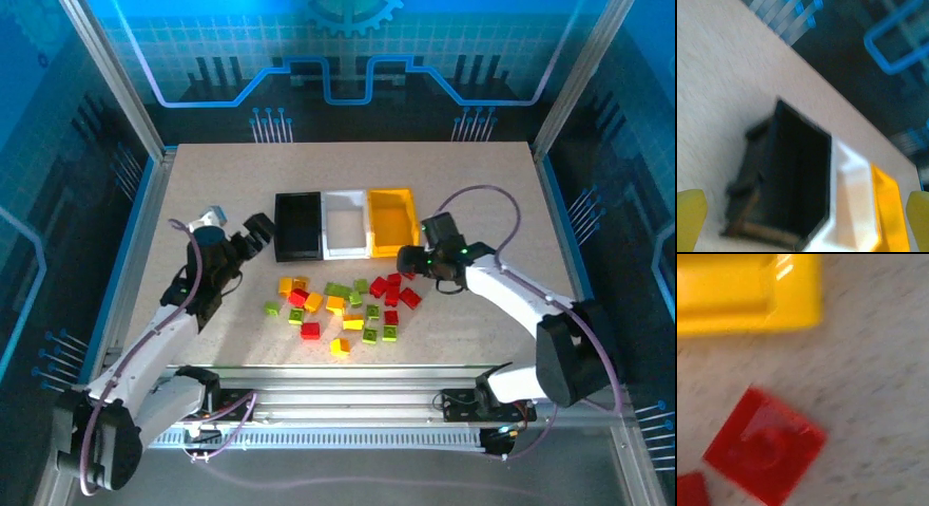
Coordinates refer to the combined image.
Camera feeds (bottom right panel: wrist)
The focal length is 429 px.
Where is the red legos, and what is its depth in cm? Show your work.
Position in the image: (766, 447)
Edges: (738, 485), (792, 408)
Span in pixels = √((792 - 738)² + (485 - 408)²) = 94 px
True span ≈ 3.2 cm
Depth = focal length × true span / span in pixels = 429 × 3.2 / 94 = 14.6 cm
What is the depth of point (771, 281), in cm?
12.6
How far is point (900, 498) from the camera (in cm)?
15.6
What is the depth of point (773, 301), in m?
0.13
